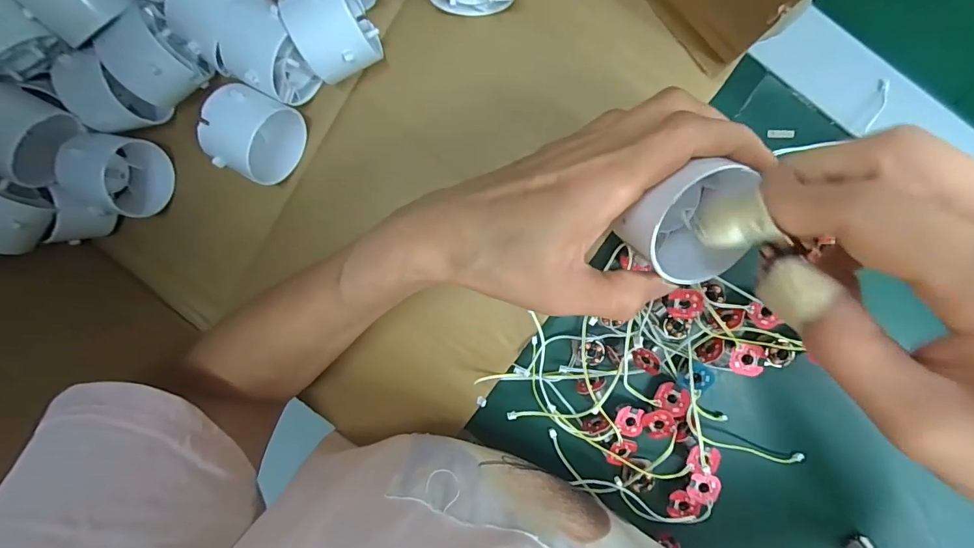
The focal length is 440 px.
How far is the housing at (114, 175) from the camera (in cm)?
28.1
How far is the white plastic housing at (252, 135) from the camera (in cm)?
26.3
